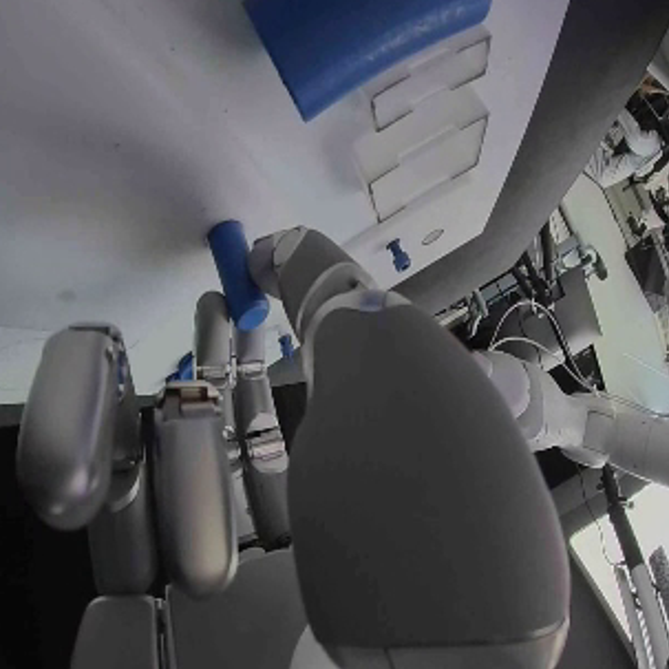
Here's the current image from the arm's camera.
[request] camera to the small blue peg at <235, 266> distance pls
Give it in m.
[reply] It's 0.116 m away.
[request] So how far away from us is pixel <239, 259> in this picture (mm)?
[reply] The depth is 117 mm.
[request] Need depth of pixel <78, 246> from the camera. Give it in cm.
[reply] 8.1 cm, roughly.
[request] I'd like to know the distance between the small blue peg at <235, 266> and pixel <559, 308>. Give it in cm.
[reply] Somewhere around 176.0 cm.
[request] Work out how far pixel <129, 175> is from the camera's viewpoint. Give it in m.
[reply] I'd estimate 0.076 m.
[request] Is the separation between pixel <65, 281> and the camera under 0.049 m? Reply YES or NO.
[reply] NO
